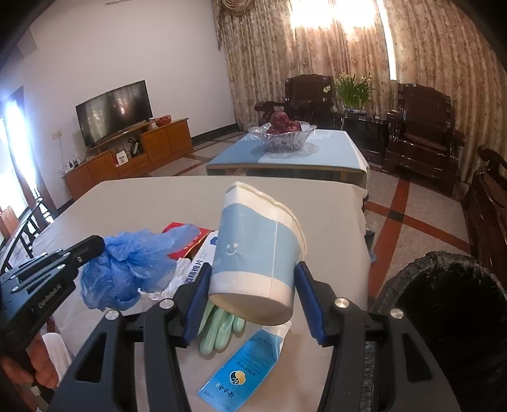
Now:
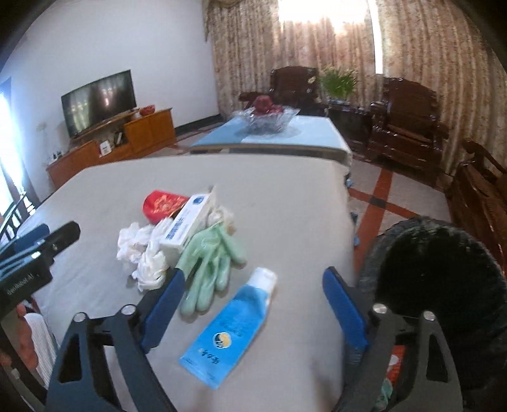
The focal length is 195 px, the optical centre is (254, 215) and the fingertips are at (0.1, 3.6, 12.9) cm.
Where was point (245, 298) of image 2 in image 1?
[260, 341]
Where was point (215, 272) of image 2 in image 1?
[232, 316]
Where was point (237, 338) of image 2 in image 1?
[251, 377]
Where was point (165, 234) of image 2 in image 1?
[185, 277]
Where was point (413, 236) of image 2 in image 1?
[428, 274]
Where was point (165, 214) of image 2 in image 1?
[184, 250]
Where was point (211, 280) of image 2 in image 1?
[228, 322]
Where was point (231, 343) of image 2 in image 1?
[245, 381]
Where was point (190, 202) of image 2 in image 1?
[208, 240]
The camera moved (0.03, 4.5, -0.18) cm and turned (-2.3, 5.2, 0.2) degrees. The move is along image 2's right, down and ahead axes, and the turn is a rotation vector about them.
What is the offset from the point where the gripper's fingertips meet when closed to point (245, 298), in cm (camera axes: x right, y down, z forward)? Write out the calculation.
Match in image 1: (260, 341)
Lens distortion: too large to triangulate
Estimated depth ≈ 18.8 cm
Right of the camera ≈ -0.9 cm
Down from the camera ≈ 8.5 cm
Offset = (right, down, depth) - fingertips = (-0.9, 8.5, 18.8) - (0.1, 3.6, 12.9) = (-1.0, 4.9, 5.9) cm
Between the fingers? no
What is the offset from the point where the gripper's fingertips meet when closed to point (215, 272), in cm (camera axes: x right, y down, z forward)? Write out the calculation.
Match in image 1: (232, 316)
Lens distortion: too large to triangulate
Estimated depth ≈ 20.9 cm
Right of the camera ≈ -4.4 cm
Down from the camera ≈ 6.4 cm
Offset = (right, down, depth) - fingertips = (-4.4, 6.4, 20.9) - (0.1, 3.6, 12.9) = (-4.5, 2.8, 8.0) cm
Between the fingers? no
